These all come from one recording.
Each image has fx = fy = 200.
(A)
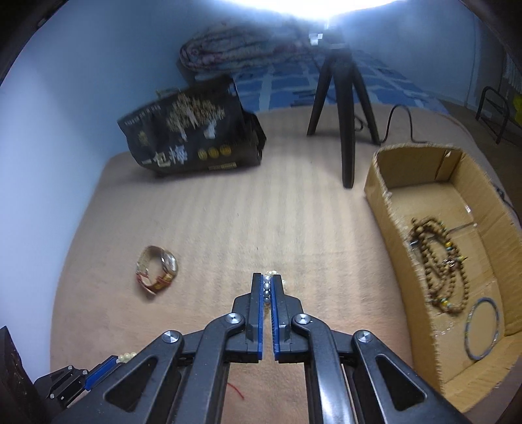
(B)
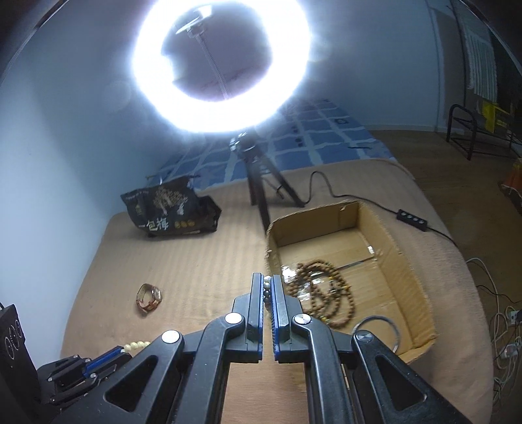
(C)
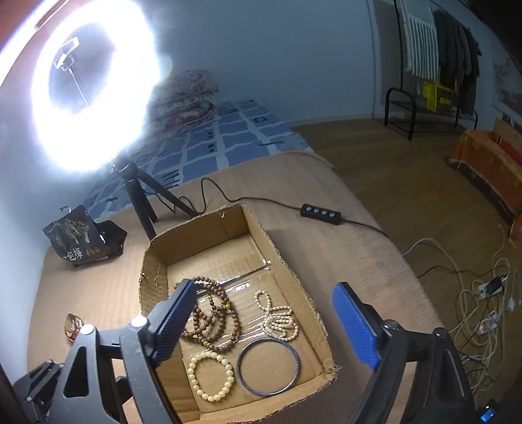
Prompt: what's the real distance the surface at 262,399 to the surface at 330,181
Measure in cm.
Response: Roughly 40.1 cm

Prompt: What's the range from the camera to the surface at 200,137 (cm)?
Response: Roughly 78.4 cm

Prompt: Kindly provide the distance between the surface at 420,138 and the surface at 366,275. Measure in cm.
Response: Roughly 166.4 cm

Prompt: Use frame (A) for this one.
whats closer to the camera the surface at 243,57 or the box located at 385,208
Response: The box located at 385,208

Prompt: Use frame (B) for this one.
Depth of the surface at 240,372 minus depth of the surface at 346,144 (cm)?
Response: Roughly -39.3 cm

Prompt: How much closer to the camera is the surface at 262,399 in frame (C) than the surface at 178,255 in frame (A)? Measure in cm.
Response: 8.3 cm

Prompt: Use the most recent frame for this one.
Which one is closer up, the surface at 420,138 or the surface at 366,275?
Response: The surface at 366,275

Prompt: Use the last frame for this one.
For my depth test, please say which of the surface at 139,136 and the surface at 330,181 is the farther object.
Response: The surface at 139,136

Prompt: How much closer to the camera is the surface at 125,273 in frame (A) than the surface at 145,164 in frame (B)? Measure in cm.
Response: 57.1 cm

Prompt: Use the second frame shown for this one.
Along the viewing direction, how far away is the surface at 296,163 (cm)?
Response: Roughly 58.8 cm

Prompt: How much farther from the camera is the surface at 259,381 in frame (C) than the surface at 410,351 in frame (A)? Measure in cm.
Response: 5.1 cm

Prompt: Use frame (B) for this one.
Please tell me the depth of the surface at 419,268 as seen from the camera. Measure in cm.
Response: Roughly 25.3 cm

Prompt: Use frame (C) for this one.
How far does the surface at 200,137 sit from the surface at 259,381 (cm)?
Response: Roughly 87.1 cm

